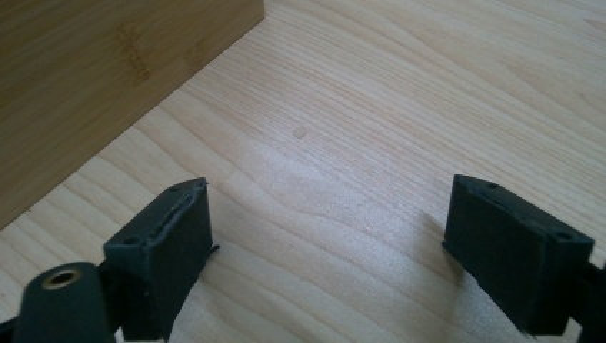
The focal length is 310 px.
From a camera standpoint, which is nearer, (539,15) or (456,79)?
(456,79)

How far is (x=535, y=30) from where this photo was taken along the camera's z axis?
0.501 ft

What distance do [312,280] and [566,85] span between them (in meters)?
0.14

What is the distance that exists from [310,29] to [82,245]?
132 mm

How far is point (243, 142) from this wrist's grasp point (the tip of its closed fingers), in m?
0.04

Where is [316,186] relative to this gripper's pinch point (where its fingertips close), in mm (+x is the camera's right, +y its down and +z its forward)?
(-4, -1, -1)

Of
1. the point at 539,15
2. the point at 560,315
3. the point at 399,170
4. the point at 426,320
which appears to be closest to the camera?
the point at 560,315

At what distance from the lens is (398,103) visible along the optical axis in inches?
5.11

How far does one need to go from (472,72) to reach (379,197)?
0.08 metres

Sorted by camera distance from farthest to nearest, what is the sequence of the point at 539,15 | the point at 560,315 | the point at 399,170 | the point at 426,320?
the point at 539,15
the point at 399,170
the point at 426,320
the point at 560,315

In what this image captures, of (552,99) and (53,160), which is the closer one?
(53,160)

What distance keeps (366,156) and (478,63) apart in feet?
0.25

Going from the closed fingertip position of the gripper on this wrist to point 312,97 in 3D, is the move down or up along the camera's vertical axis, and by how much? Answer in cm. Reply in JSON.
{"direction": "up", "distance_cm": 3.8}

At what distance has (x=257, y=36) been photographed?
15.1 centimetres

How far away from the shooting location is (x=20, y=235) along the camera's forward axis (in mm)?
102

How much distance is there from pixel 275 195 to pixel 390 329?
0.181ft

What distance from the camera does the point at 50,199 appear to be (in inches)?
4.28

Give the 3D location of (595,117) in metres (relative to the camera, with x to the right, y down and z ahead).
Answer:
(0.119, -0.022, 0.126)

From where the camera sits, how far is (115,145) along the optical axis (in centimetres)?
12.0

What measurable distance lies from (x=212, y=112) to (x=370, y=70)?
0.236 ft

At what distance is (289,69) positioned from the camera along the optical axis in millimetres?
140

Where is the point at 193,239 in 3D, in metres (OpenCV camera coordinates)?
(-0.026, 0.016, 0.074)

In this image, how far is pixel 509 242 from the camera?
6.5 cm

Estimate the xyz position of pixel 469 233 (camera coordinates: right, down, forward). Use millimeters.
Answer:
(42, 16, 77)

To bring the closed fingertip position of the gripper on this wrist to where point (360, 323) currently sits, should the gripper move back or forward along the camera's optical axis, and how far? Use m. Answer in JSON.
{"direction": "back", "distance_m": 0.023}

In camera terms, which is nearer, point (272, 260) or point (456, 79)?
point (272, 260)

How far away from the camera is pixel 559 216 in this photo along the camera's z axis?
0.10m
